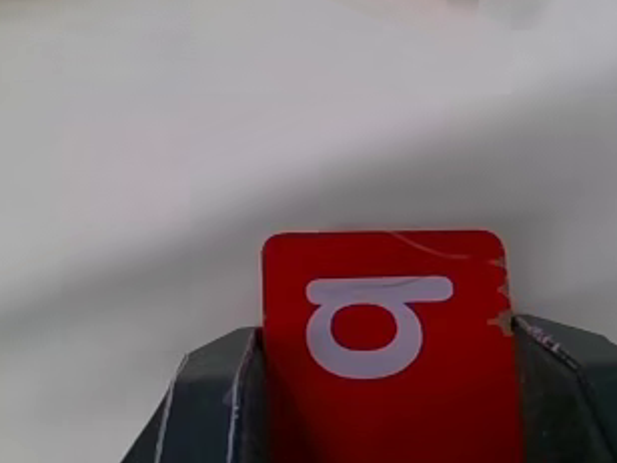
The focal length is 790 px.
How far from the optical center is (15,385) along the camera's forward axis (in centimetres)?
10.7

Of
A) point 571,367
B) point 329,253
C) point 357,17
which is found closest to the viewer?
point 571,367

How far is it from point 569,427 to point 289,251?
0.044 meters

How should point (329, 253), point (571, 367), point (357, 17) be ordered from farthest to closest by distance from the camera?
point (357, 17) > point (329, 253) > point (571, 367)

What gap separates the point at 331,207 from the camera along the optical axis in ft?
0.406

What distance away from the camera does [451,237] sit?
0.339ft

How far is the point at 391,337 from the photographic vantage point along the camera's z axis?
97mm

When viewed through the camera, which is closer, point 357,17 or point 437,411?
point 437,411

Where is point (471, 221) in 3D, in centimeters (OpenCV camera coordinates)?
(2.5, -0.1, 12.3)

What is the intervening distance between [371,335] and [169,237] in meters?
0.039

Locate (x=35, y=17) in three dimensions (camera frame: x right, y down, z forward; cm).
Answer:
(-4.6, -3.6, 13.7)

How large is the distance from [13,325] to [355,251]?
5.0cm

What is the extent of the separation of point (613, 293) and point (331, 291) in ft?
0.153

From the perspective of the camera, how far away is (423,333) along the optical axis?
0.097 meters

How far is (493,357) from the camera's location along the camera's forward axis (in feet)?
0.314

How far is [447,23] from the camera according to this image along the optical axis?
0.454 ft

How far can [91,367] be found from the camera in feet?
0.361

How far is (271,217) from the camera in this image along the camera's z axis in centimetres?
12.2

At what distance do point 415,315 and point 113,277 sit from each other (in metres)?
0.046

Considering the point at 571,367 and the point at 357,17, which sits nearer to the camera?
the point at 571,367

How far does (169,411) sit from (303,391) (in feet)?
0.080

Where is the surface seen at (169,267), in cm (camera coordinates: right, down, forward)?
(-2.1, 0.5, 11.8)
